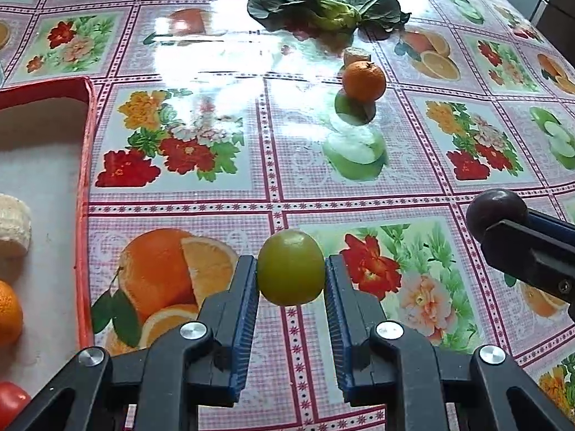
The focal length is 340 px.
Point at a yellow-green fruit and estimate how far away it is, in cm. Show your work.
Position in the image: (289, 259)
Opposite edges: (290, 229), (290, 305)
Size in pixels = 305 − 229 = 76 px
Physical size ≈ 2.6 cm
Distance = focal length × physical size / size in pixels = 340 × 2.6 / 76 = 11.6 cm
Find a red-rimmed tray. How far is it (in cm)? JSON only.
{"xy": [23, 142], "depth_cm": 18.8}
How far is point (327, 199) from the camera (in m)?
0.206
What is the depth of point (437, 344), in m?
0.157
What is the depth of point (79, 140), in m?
0.198
